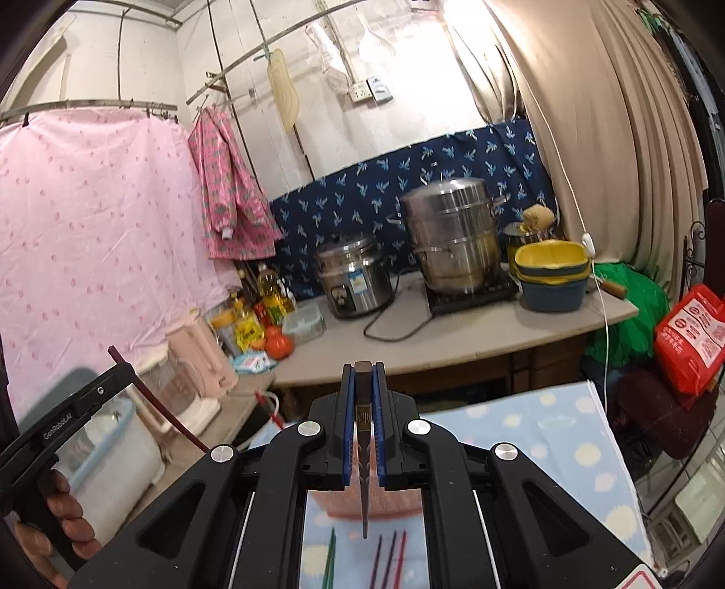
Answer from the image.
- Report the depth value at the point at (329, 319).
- 107.9 cm.
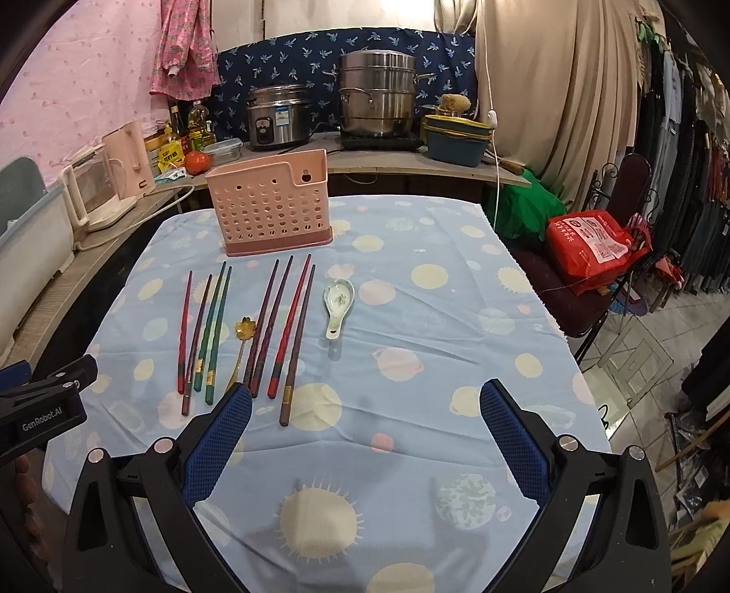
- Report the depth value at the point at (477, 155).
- 74.0 cm.
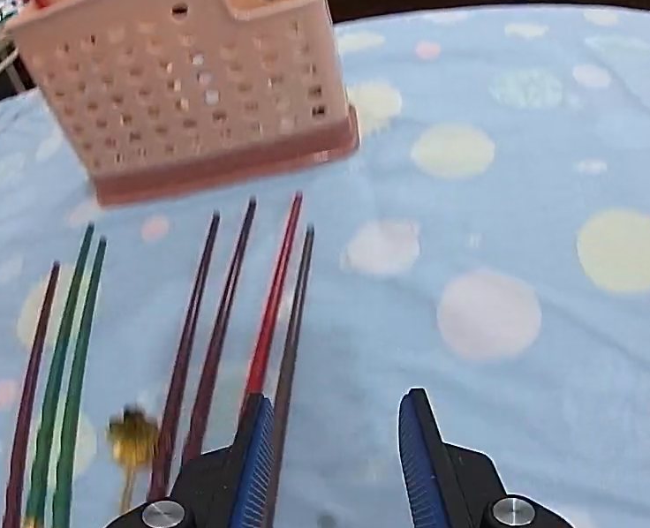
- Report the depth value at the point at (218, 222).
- 31.9 cm.
